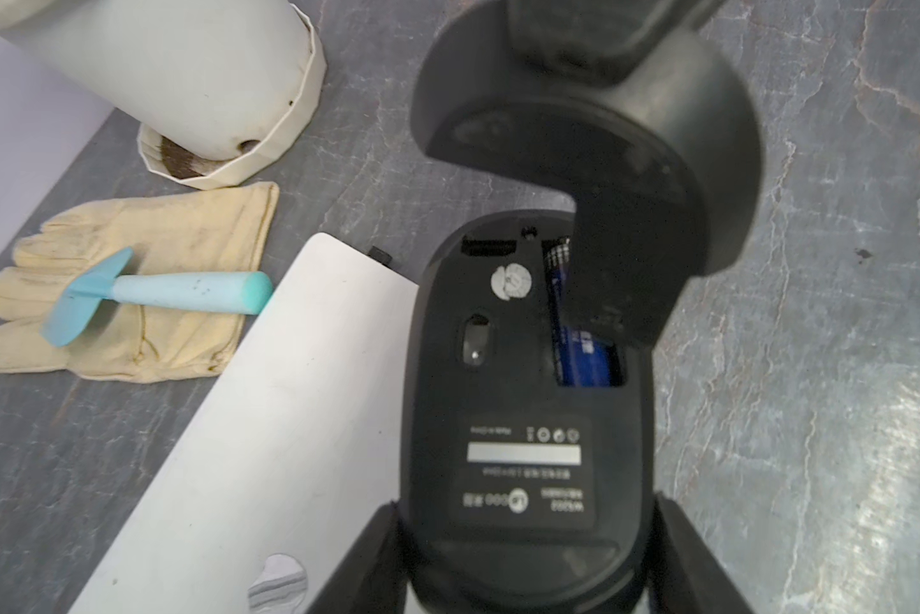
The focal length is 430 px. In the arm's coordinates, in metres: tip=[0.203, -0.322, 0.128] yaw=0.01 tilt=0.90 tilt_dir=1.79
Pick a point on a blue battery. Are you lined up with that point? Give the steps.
Blue battery: pixel (580, 355)
Going straight down, the gripper lands at: (516, 527)
Error right in the picture ≈ 0.017 m
Error up in the picture ≈ 0.032 m
Picture right, in the arm's axes = (cos(yaw), sin(yaw)) = (cos(0.01), sin(0.01)) = (1.000, 0.010)
Picture up, in the arm's axes = (-sin(yaw), cos(yaw)) = (-0.010, 1.000)
Move = error right * picture right + error up * picture up = 0.017 * (1.000, 0.010) + 0.032 * (-0.010, 1.000) = (0.017, 0.032) m
Target = tip + move = (0.203, -0.322) + (0.017, 0.032) = (0.220, -0.290) m
Length of the move = sqrt(0.017^2 + 0.032^2) = 0.036 m
Lined up (within 0.02 m)? 0.036 >= 0.02, so no
